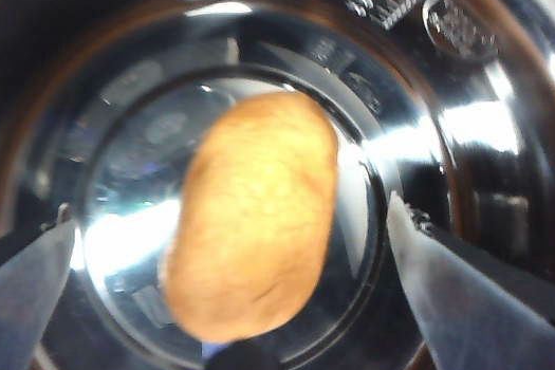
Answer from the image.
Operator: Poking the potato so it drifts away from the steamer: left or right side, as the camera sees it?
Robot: right
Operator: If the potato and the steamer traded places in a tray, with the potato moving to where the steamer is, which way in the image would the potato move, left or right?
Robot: right
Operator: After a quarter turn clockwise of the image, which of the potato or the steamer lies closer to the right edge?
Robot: the steamer
